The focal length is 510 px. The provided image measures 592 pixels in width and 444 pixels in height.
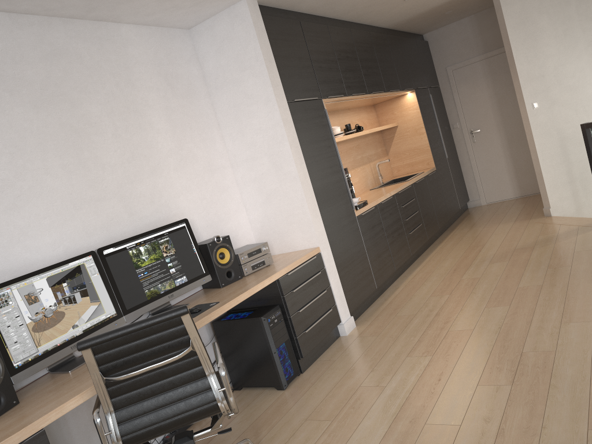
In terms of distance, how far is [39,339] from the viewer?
99.2 inches

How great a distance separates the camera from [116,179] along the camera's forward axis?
129 inches

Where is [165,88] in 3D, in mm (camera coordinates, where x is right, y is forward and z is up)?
(-969, 3795, 986)

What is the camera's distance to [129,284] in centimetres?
306

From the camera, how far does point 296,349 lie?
3580mm

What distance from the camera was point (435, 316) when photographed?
393 centimetres

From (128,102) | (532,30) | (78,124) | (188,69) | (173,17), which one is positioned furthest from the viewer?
(532,30)

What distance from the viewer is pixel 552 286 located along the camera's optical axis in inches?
150

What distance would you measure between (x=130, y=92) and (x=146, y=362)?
6.71ft

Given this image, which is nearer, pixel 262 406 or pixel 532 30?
pixel 262 406

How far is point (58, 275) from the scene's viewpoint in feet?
8.90

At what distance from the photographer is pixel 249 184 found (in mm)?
4218

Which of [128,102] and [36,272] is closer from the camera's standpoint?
[36,272]

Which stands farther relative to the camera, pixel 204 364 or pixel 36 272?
pixel 36 272

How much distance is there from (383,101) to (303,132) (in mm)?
3027

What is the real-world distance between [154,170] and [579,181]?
488cm

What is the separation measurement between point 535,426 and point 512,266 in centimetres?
246

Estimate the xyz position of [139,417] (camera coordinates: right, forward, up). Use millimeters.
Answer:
(-683, 2240, -852)

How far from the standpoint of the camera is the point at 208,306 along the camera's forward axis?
312 centimetres

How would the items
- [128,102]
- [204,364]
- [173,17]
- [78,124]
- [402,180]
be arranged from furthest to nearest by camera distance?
1. [402,180]
2. [173,17]
3. [128,102]
4. [78,124]
5. [204,364]

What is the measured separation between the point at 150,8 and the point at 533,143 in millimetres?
4389

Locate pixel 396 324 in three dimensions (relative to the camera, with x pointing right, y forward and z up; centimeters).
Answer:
(78, 400, -80)

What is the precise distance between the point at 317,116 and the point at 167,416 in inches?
113
